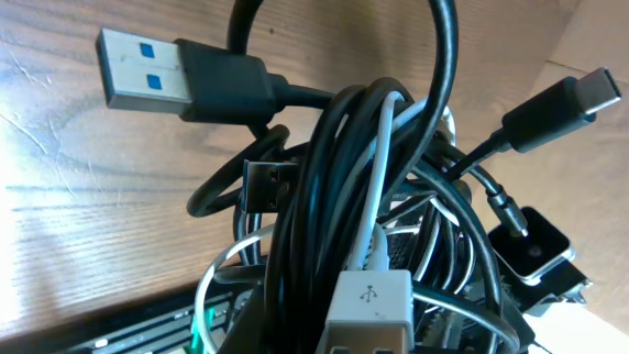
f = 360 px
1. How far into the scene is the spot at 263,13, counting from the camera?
0.256 metres
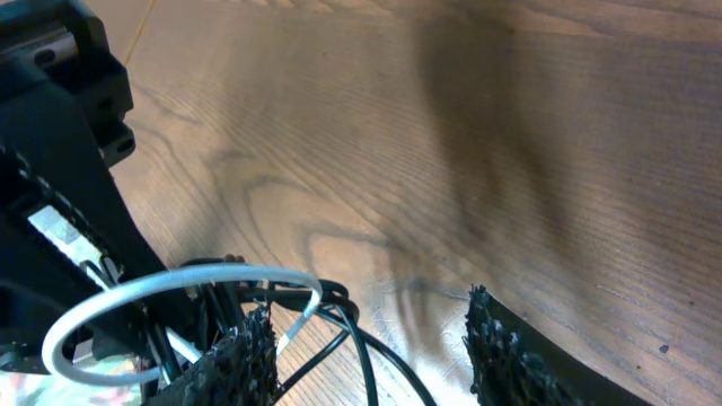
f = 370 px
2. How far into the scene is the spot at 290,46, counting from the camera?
0.424 metres
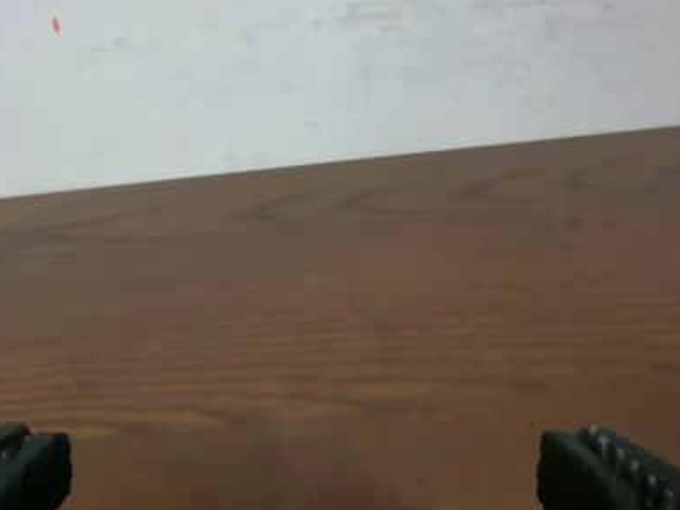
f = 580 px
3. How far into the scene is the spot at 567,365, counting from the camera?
0.340 metres
